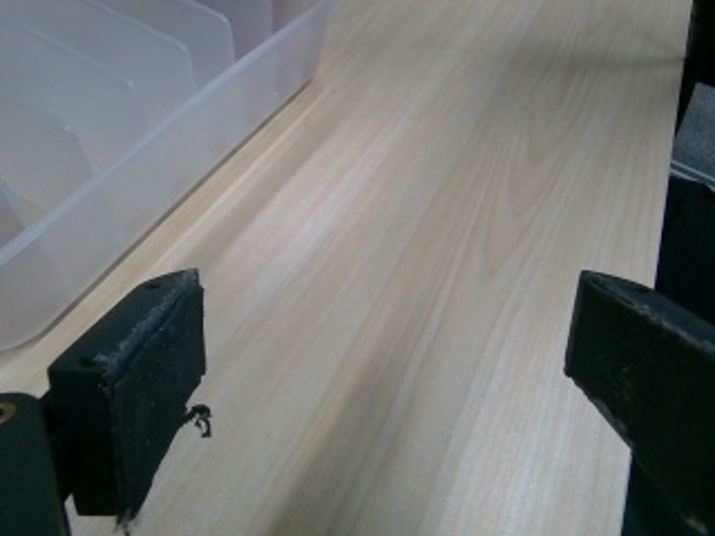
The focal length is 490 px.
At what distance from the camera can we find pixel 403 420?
0.168m

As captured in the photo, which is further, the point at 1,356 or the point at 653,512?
the point at 653,512

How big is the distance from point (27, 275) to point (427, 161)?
0.177 meters

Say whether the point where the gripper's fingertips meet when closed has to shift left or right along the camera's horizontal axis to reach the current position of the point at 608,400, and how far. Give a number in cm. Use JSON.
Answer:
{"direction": "right", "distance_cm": 3.8}

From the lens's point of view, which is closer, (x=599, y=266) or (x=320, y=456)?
(x=320, y=456)

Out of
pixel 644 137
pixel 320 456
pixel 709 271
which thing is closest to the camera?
pixel 320 456

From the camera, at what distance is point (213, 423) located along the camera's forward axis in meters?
0.158

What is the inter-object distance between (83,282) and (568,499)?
18.1 cm

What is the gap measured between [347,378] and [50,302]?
0.102 m

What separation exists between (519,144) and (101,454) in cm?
24.9

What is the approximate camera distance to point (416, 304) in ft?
0.641

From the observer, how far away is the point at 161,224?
20.0 cm

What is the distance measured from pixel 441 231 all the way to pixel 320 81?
11.6 centimetres

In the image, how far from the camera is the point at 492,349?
0.620ft

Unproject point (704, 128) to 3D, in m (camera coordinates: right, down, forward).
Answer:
(0.957, -0.385, 1.353)

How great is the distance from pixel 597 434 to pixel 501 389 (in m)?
0.037

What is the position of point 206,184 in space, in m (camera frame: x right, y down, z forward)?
(-0.067, -0.037, 0.214)

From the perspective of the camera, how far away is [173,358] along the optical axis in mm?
81

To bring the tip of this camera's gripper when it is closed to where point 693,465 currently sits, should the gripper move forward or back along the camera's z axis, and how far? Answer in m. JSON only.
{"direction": "back", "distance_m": 0.046}

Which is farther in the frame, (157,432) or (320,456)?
(320,456)

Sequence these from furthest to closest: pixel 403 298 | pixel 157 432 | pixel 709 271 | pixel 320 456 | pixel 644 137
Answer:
pixel 709 271
pixel 644 137
pixel 403 298
pixel 320 456
pixel 157 432

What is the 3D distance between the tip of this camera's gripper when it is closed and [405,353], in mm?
74

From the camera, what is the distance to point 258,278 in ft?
0.629

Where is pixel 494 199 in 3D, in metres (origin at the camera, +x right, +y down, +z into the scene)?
(0.066, -0.033, 0.235)

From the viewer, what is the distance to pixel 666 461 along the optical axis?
0.073 meters

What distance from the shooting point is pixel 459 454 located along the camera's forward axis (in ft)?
0.540

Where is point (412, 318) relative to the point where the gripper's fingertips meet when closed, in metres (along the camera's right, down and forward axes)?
(0.015, 0.012, 0.078)
